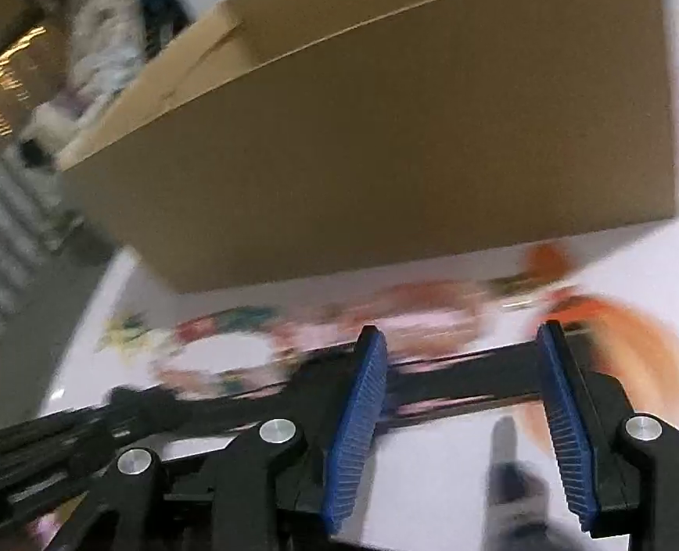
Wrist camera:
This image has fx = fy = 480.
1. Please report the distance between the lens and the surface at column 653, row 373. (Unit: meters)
0.105 meters
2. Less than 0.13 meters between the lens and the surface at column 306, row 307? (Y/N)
N
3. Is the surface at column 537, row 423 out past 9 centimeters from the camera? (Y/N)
Y
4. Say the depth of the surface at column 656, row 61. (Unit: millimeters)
106 millimeters
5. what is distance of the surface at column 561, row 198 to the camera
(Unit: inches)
6.1 inches
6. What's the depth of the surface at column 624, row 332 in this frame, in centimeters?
11.8 centimeters
